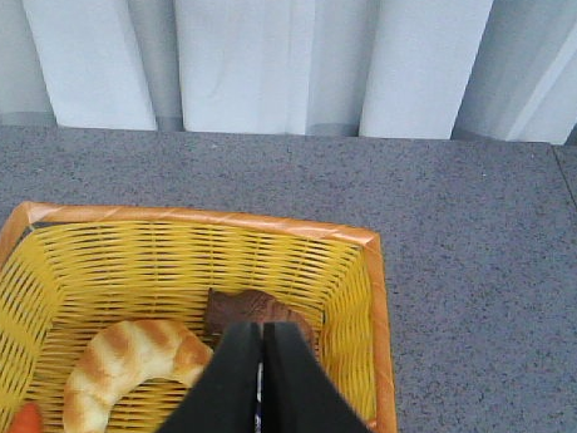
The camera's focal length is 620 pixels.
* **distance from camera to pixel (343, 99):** 641 millimetres
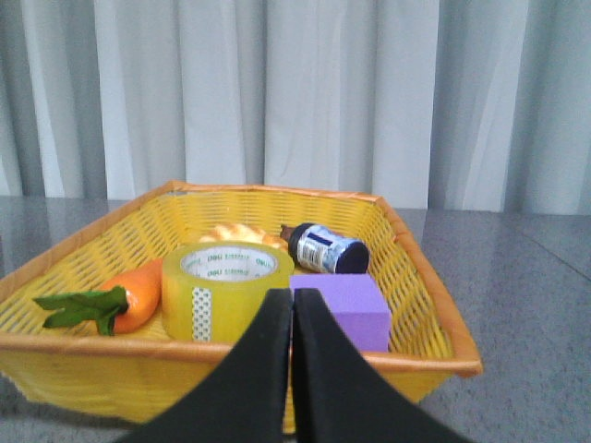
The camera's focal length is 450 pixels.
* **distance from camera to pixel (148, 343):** 229 millimetres
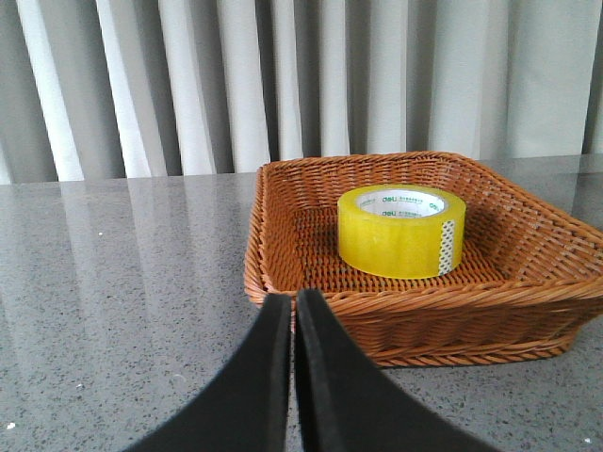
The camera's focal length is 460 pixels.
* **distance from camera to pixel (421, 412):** 66 millimetres
